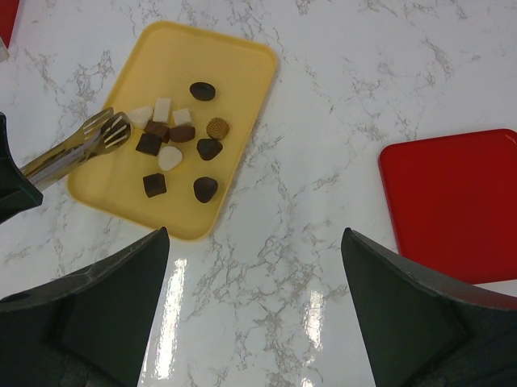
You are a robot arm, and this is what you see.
1. If this photo were cut into a left photo and a right photo, which one, right or left, would the red lid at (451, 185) mostly be missing from?
Left.
2. Would cropping away the left half of this picture keep the red lid in view?
Yes.
